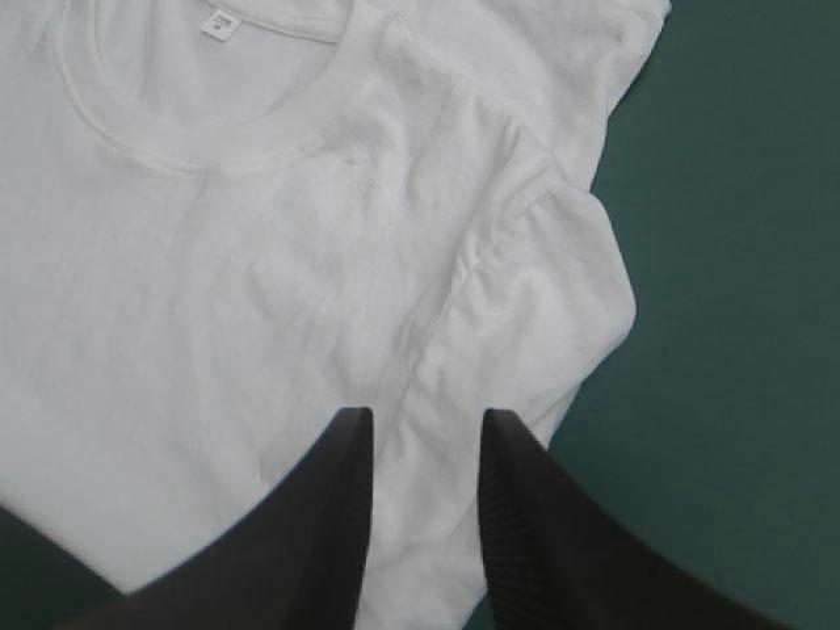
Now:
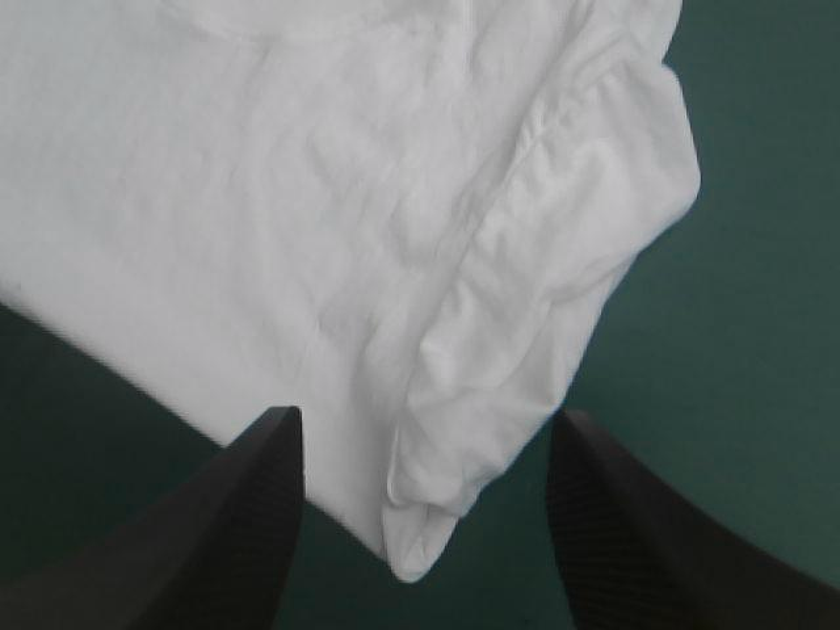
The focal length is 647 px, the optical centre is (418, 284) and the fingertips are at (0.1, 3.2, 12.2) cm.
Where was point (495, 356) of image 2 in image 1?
[441, 505]
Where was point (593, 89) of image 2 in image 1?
[523, 219]
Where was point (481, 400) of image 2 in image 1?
[427, 559]
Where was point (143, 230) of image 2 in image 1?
[79, 374]
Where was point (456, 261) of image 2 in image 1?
[398, 398]
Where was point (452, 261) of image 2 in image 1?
[394, 398]
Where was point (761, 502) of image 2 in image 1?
out of view
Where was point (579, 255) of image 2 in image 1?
[521, 390]
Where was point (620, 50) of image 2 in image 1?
[546, 180]
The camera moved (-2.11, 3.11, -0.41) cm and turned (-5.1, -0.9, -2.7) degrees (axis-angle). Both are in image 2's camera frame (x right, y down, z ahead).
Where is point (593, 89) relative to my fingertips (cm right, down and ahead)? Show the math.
Same point in image 1: (523, 219)
Lens distortion: small
Corrected for the turn = (523, 219) rotated by (5.1, 0.9, 2.7) degrees = (539, 165)
Disparity in y = 165 - 89 = 76 px
Pixels from centre = 165 - 284 = -119 px
Depth = (focal length * move down - pixels from centre * move ahead) / disparity = (647 * 3.11 - (-119) * (-0.41)) / 76 = (2012.17 - 48.79) / 76 = 1963.38 / 76 = 25.8 cm
Right of the camera = (x - centre x) * depth / focal length = (593 - 418) * 25.8 / 647 = 7.0 cm
Down from the camera = (y - centre y) * depth / focal length = (89 - 284) * 25.8 / 647 = -7.8 cm
Offset = (right, down, depth) - fingertips = (7.0, -7.8, 25.8) - (0.1, 3.2, 12.2) = (6.9, -11.0, 13.6) cm
Would the fingertips close on that exact spot? no
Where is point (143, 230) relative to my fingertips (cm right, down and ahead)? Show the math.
Same point in image 1: (79, 374)
Lens distortion: small
Corrected for the turn = (79, 374) rotated by (5.1, 0.9, 2.7) degrees = (92, 300)
Disparity in y = 300 - 230 = 70 px
Pixels from centre = 300 - 284 = 16 px
Depth = (focal length * move down - pixels from centre * move ahead) / disparity = (647 * 3.11 - 16 * (-0.41)) / 70 = (2012.17 - (-6.56)) / 70 = 2018.73 / 70 = 28.8 cm
Right of the camera = (x - centre x) * depth / focal length = (143 - 418) * 28.8 / 647 = -12.2 cm
Down from the camera = (y - centre y) * depth / focal length = (230 - 284) * 28.8 / 647 = -2.4 cm
Offset = (right, down, depth) - fingertips = (-12.2, -2.4, 28.8) - (0.1, 3.2, 12.2) = (-12.3, -5.6, 16.6) cm
Would the fingertips close on that exact spot? no
